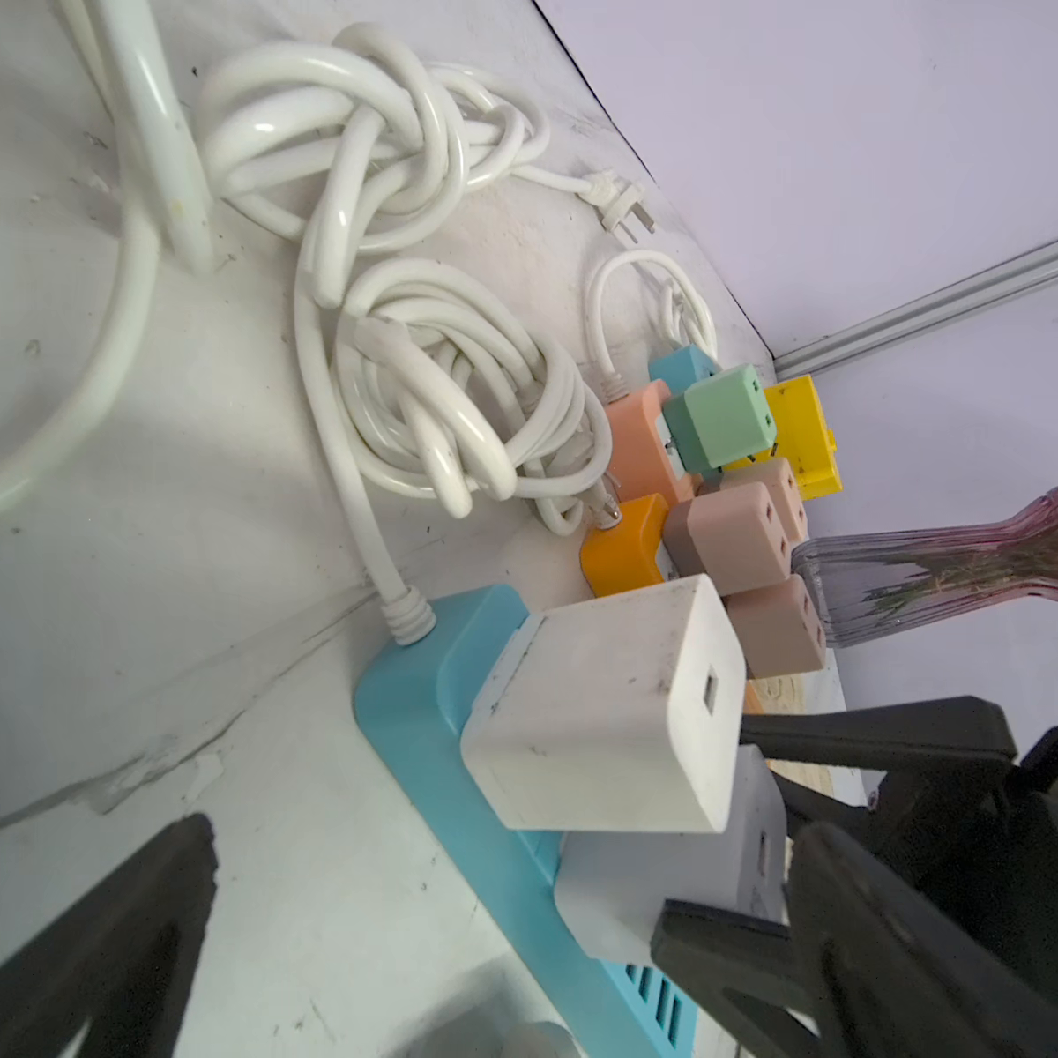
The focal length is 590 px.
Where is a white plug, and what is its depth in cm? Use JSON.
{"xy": [602, 729], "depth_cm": 12.6}
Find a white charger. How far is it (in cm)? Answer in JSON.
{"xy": [620, 872], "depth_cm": 15.4}
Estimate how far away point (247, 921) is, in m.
0.130
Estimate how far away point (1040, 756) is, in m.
0.159
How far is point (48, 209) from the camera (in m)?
0.131
